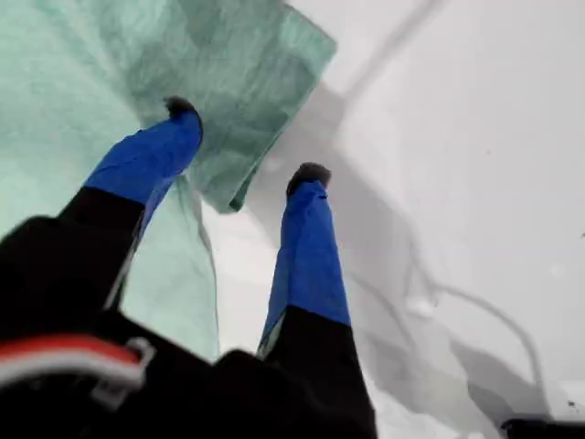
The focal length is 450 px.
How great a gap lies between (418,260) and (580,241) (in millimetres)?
80

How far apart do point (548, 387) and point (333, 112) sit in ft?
0.69

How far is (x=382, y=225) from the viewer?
0.842 feet

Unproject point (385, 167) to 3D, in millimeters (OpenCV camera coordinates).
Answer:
(51, -28, 240)

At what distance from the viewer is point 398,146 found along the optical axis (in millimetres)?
232

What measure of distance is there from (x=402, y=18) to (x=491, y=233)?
0.388 feet

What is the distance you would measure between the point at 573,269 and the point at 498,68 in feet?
0.37

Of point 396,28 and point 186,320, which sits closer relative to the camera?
point 396,28

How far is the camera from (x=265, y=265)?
0.978ft

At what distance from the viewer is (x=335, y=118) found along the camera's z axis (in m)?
0.23

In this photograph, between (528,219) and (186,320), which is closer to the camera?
(528,219)

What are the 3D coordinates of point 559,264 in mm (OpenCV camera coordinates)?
(140, 23, 235)

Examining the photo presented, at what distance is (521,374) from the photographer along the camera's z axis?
0.28 meters

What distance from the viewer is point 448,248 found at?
0.25 metres

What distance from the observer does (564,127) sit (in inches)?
8.05

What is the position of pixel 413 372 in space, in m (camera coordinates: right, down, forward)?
(0.083, 0.103, 0.304)

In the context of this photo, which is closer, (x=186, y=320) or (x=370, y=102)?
(x=370, y=102)

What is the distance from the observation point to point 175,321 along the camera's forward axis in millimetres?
348

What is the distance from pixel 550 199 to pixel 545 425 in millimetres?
157

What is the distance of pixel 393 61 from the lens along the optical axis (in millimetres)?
213

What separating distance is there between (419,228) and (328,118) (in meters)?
0.08
